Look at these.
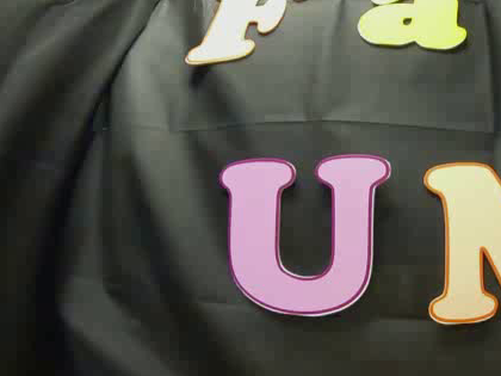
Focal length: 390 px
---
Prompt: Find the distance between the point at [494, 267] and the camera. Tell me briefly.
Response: Depth: 497 millimeters.

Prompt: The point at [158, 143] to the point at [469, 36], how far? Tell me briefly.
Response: Just about 730 millimeters.

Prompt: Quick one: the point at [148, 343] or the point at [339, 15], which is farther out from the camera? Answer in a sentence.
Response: I'd go with the point at [339, 15].

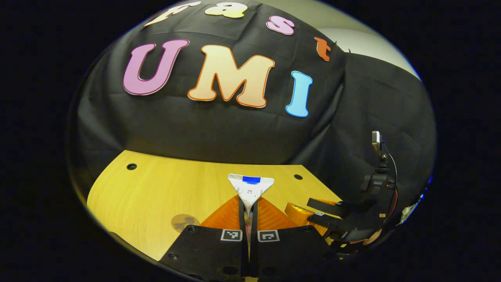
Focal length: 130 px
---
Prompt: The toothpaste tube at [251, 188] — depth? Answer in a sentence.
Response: Its depth is about 133 millimeters.

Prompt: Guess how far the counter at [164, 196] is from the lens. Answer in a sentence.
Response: It's roughly 316 millimeters from the lens.

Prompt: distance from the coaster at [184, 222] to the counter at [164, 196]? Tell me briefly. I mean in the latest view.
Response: Looks like 131 millimeters.

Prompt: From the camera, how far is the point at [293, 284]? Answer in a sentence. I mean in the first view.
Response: It's roughly 637 millimeters from the lens.

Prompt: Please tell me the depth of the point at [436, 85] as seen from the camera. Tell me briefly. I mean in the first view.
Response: Approximately 660 millimeters.

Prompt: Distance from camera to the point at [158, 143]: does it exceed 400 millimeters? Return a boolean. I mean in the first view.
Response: True

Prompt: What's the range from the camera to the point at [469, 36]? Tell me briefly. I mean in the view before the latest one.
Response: Roughly 674 millimeters from the viewpoint.

